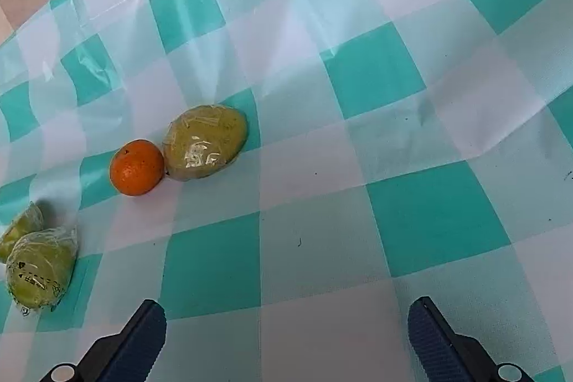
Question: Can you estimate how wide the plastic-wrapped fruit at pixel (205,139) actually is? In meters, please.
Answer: 0.058 m

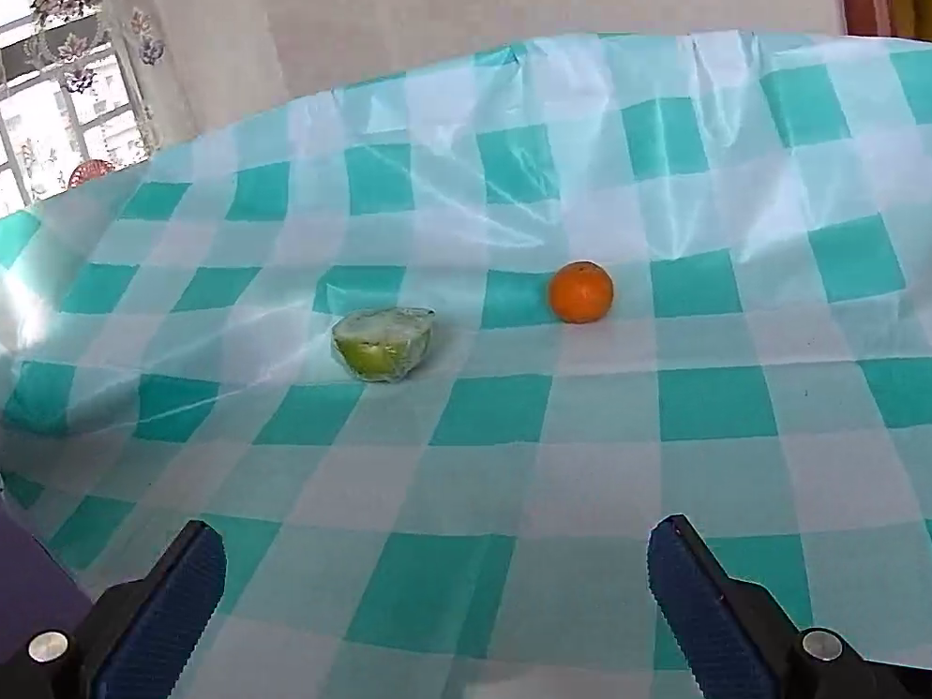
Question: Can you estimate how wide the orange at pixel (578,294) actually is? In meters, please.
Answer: 0.040 m

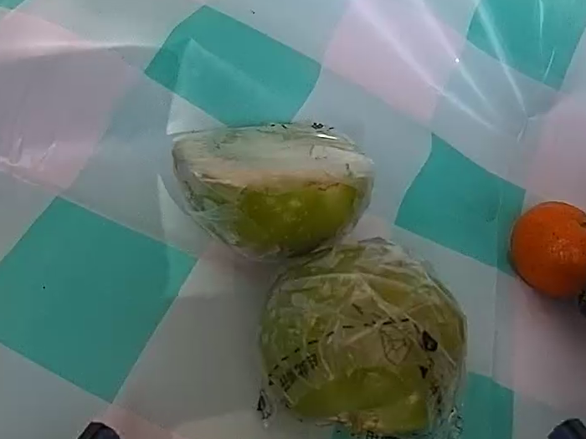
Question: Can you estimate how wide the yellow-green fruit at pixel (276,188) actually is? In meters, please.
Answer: 0.055 m

